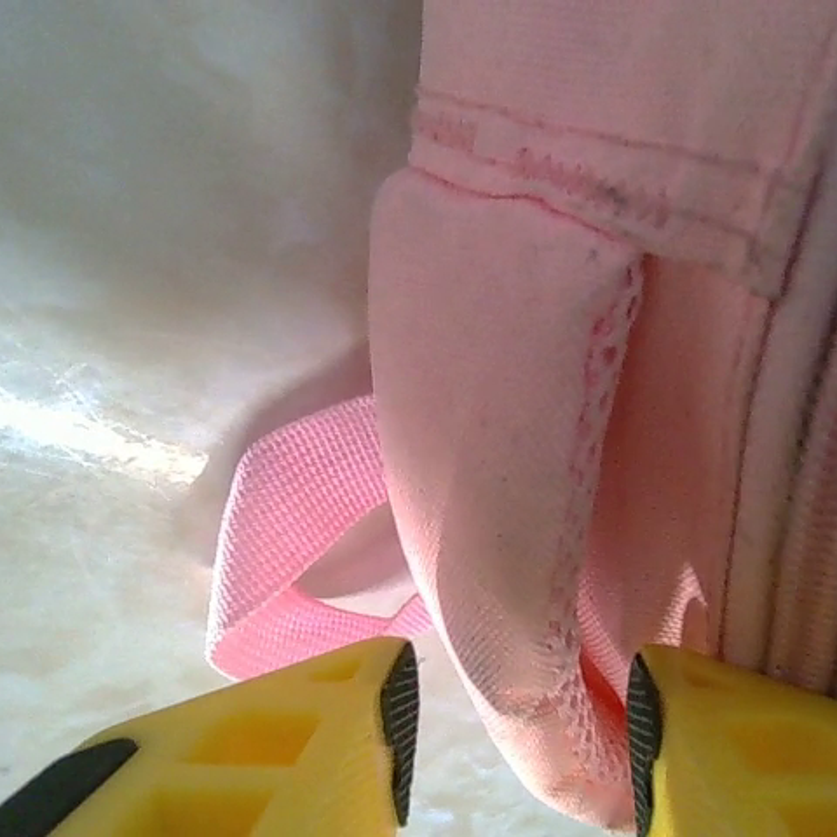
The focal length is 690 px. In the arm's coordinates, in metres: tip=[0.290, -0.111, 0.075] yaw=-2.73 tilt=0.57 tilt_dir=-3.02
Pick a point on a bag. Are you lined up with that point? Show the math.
Bag: pixel (729, 271)
Going straight down, the gripper lands at: (512, 658)
Error right in the picture ≈ 0.025 m
Error up in the picture ≈ 0.053 m
Picture right, in the arm's axes = (cos(yaw), sin(yaw)) = (cos(-2.73), sin(-2.73)) = (-0.916, -0.400)
Picture up, in the arm's axes = (-sin(yaw), cos(yaw)) = (0.400, -0.916)
Move = error right × picture right + error up × picture up = 0.025 × (-0.916, -0.400) + 0.053 × (0.400, -0.916) = (-0.002, -0.059) m
Target = tip + move = (0.290, -0.111) + (-0.002, -0.059) = (0.288, -0.170) m
Distance to move = √((-0.002)² + (-0.059)²) = 0.059 m
Lined up (within 0.02 m)? 0.059 ≥ 0.02, so no
